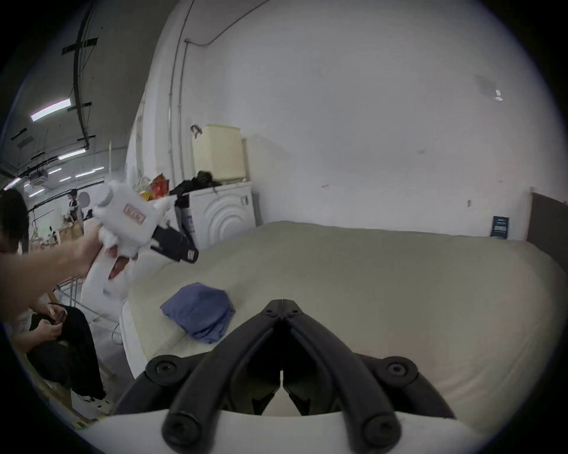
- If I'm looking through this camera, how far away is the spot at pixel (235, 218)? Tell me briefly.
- About 122.2 centimetres from the camera.
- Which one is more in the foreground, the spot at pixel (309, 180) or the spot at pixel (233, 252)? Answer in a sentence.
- That would be the spot at pixel (233, 252).
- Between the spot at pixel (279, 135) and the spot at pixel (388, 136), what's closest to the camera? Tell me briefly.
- Closer: the spot at pixel (388, 136)
